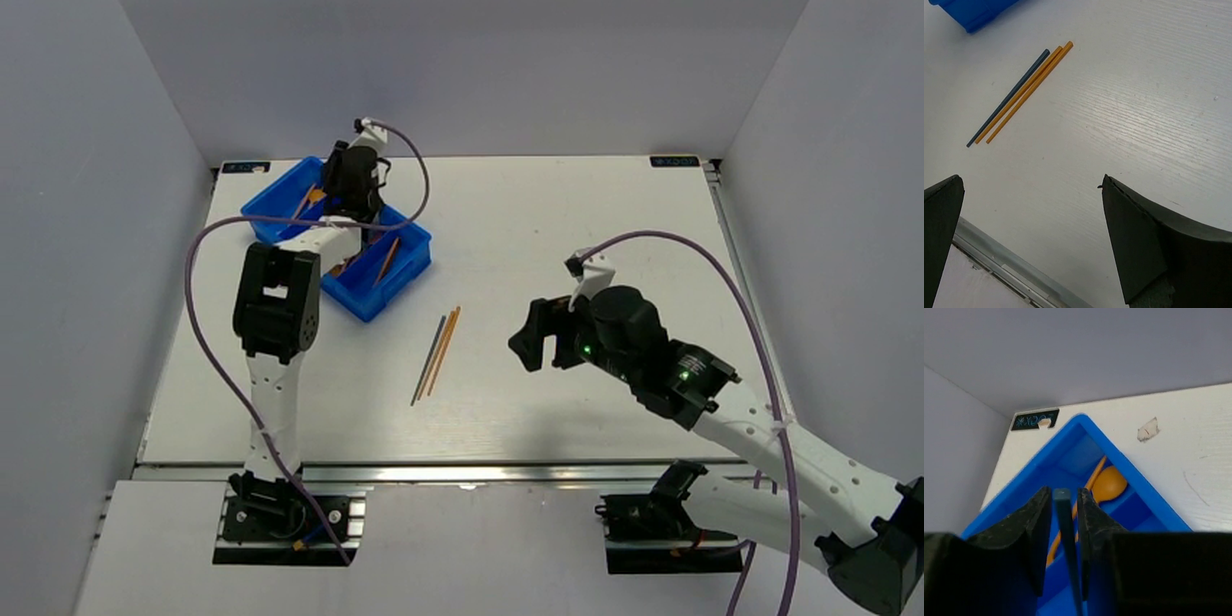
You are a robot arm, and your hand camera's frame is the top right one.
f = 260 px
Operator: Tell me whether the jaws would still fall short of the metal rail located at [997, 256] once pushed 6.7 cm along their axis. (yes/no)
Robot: No.
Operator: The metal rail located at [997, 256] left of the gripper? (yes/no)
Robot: Yes.
